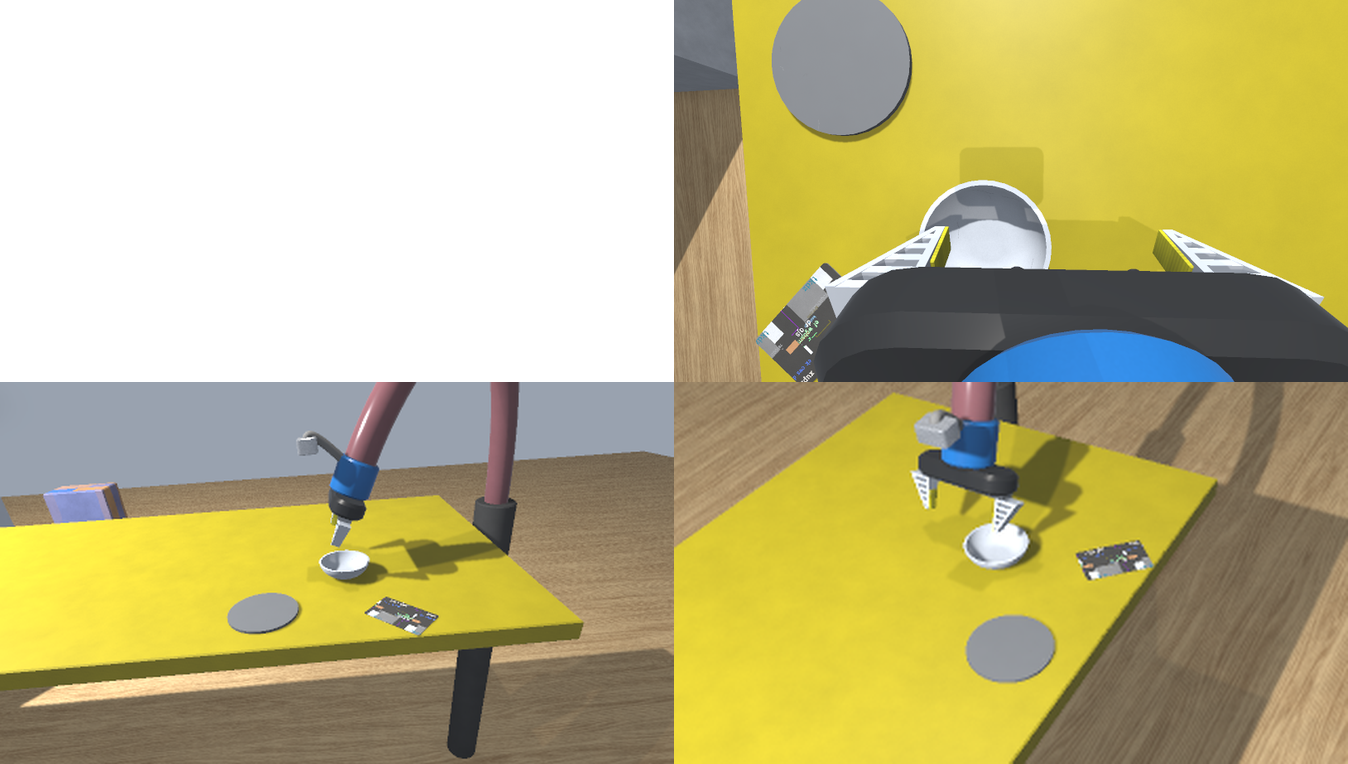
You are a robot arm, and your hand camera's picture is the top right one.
Prompt: Estimate depth: the coaster located at x=841, y=62. In centimeters, please.
Response: 18.8

Prompt: distance from camera to pixel x=869, y=67? In centimeters, please.
Response: 18.7

Prompt: At what distance from the camera does the card located at x=801, y=327 appear? In centimeters, please.
Response: 20.4

Prompt: The bowl located at x=992, y=227 — depth? In centimeters, please.
Response: 18.9

Prompt: Give me the depth of pixel x=956, y=182. In centimeters, please.
Response: 19.2

Prompt: What's the distance from my viewpoint to pixel x=1015, y=141? In centimeters, please.
Response: 18.8

Prompt: How far is the card located at x=801, y=327 from pixel x=1057, y=173? In centimeters, please.
Response: 22.1

